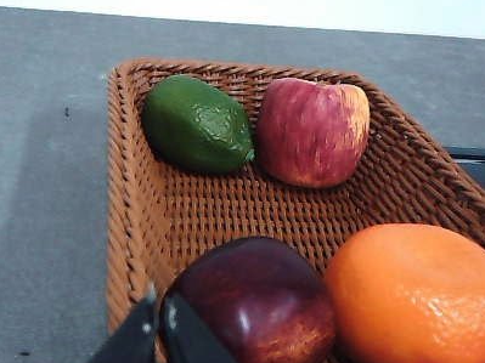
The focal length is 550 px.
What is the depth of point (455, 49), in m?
0.726
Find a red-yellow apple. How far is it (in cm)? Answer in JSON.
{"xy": [311, 130], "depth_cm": 33.6}
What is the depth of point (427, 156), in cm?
32.8
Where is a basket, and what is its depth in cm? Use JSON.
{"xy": [187, 210], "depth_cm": 34.3}
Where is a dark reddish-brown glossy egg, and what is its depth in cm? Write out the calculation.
Pixel: (254, 308)
Endpoints: (211, 250), (320, 362)
Span in the image = √((320 − 211)² + (362 − 250)²) = 156 px
Physical span ≈ 5.8 cm
Distance = focal length × physical span ÷ span in the image = 550 × 5.8 ÷ 156 = 20.4 cm
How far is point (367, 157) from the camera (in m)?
0.374
